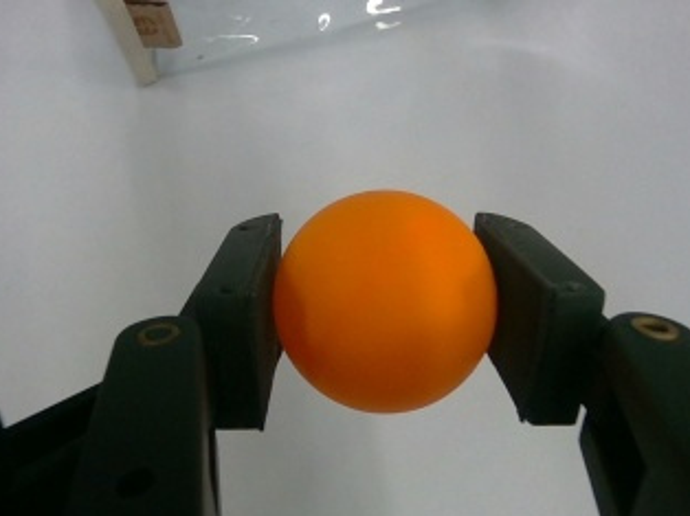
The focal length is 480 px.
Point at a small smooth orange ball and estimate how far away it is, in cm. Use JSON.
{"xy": [385, 290], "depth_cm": 8.4}
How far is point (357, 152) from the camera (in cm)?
25.1
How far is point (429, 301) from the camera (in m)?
0.083
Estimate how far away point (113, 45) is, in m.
0.252
